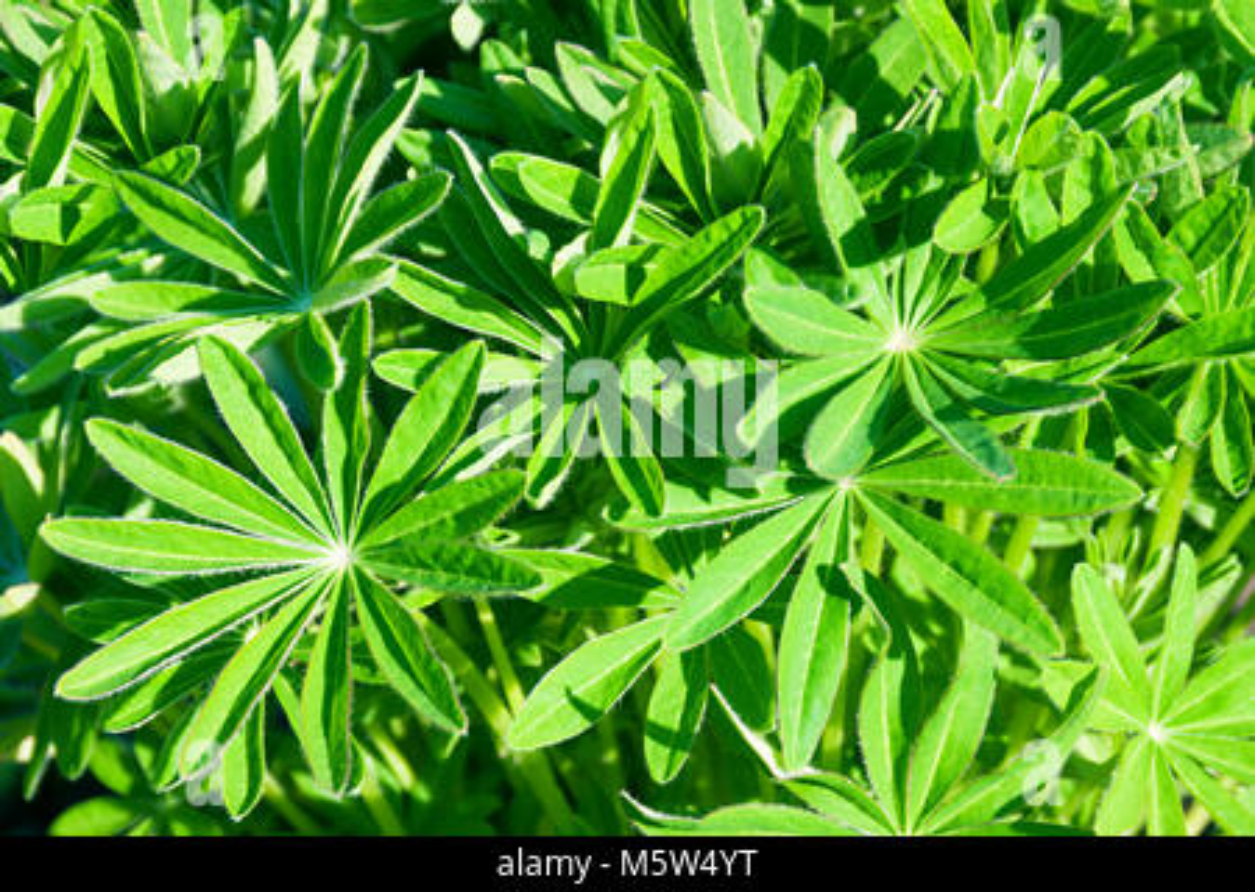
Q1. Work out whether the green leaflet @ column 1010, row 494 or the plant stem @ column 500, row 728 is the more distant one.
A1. the plant stem

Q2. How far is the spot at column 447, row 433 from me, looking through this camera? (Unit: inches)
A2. 13.6 in

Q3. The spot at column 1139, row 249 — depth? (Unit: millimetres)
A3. 359 mm

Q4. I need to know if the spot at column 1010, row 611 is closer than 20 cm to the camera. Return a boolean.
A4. false

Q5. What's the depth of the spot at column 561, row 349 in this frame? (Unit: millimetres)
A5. 365 mm

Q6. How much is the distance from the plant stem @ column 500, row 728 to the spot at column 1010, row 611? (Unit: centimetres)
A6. 11.8 cm

